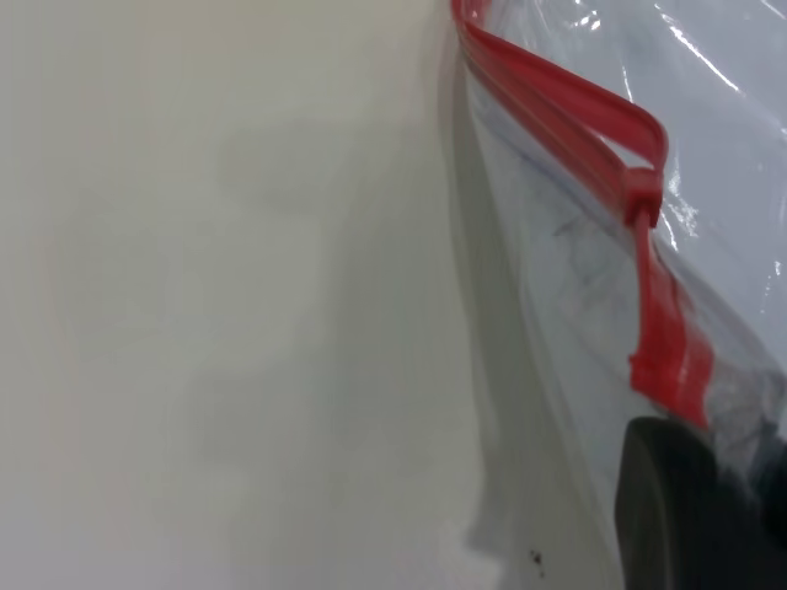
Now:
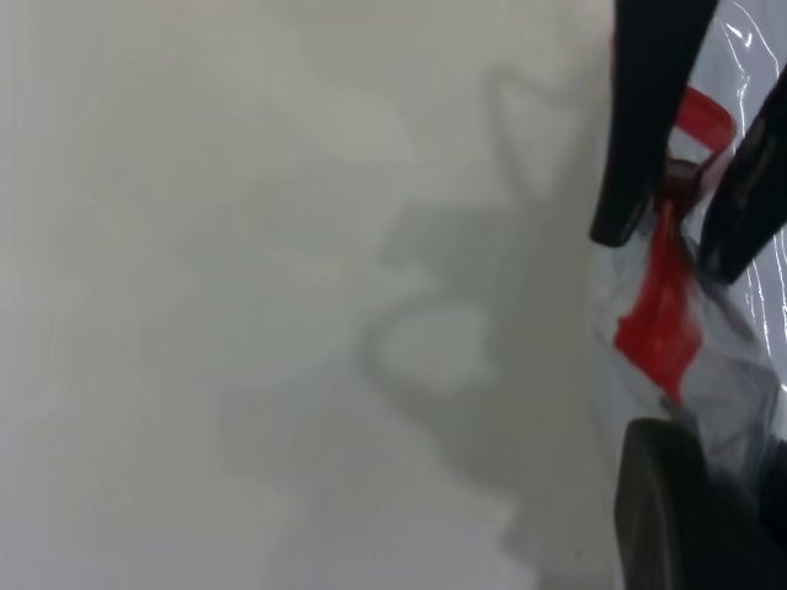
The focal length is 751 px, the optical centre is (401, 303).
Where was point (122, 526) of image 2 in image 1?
[118, 210]
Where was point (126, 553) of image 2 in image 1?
[120, 232]
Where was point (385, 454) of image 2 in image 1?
[365, 171]
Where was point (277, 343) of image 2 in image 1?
[272, 75]
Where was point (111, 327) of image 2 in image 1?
[116, 48]
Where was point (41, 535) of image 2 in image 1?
[40, 211]
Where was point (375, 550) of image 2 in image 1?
[349, 243]
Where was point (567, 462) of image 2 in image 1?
[527, 187]
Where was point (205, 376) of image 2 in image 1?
[203, 96]
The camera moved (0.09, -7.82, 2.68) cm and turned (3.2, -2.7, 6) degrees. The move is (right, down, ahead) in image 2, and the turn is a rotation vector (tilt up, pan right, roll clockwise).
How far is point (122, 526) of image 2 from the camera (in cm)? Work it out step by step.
Same point in image 1: (118, 210)
Lens distortion: small
Corrected for the turn = (118, 210) rotated by (-3.2, 2.7, -6) degrees = (153, 281)
Shift in y = 281 − 526 = -245 px
Pixels from centre = 281 − 303 = -22 px
Depth = (focal length × move down − pixels from centre × move ahead) / shift = (751 × (-7.82) − (-22) × 2.68) / (-245) = (-5872.82 − (-58.96)) / (-245) = -5813.86 / (-245) = 23.7 cm
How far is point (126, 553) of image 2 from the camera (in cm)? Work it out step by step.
Same point in image 1: (120, 232)
Lens distortion: small
Corrected for the turn = (120, 232) rotated by (-3.2, 2.7, -6) degrees = (157, 302)
Shift in y = 302 − 553 = -251 px
Pixels from centre = 302 − 303 = -1 px
Depth = (focal length × move down − pixels from centre × move ahead) / shift = (751 × (-7.82) − (-1) × 2.68) / (-251) = (-5872.82 − (-2.68)) / (-251) = -5870.14 / (-251) = 23.4 cm
